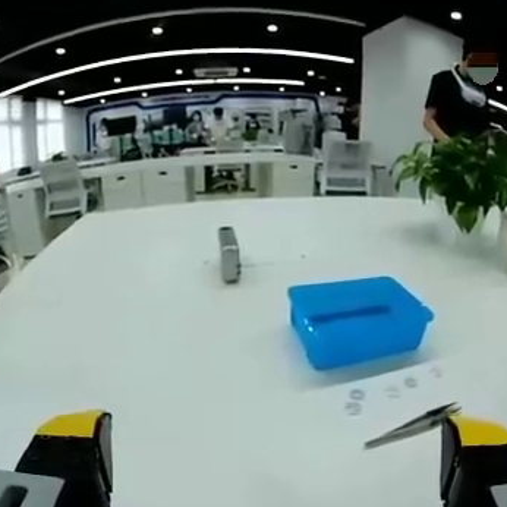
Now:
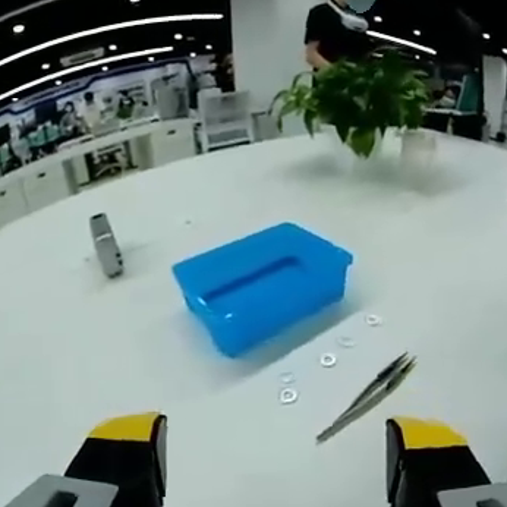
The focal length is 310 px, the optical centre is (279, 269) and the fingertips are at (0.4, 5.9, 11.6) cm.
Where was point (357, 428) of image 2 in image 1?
[399, 447]
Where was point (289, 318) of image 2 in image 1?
[372, 353]
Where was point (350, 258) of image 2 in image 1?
[432, 316]
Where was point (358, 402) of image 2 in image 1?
[404, 427]
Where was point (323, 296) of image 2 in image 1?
[402, 343]
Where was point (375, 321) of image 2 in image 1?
[439, 373]
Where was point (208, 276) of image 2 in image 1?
[316, 303]
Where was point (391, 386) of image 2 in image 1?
[435, 424]
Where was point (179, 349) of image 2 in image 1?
[276, 355]
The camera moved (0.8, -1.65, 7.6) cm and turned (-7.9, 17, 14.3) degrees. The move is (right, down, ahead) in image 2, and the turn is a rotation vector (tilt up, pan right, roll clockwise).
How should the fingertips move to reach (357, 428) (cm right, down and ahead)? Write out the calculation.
In image 1: (399, 447)
Lens distortion: too large to triangulate
Estimated depth ≈ 21.8 cm
Right of the camera ≈ 6.1 cm
Down from the camera ≈ 12.6 cm
Offset = (right, down, depth) - fingertips = (6.1, 12.6, 21.8) - (0.4, 5.9, 11.6) = (5.7, 6.7, 10.2) cm
Between the fingers? no
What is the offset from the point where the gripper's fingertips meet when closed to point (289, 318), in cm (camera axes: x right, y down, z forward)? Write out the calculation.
In image 1: (372, 353)
Lens distortion: too large to triangulate
Estimated depth ≈ 31.3 cm
Right of the camera = (x - centre x) × depth / focal length = (289 - 279) × 31.3 / 310 = 1.0 cm
Down from the camera = (y - centre y) × depth / focal length = (318 - 269) × 31.3 / 310 = 4.9 cm
Offset = (right, down, depth) - fingertips = (1.0, 4.9, 31.3) - (0.4, 5.9, 11.6) = (0.6, -1.0, 19.7) cm
Between the fingers? no
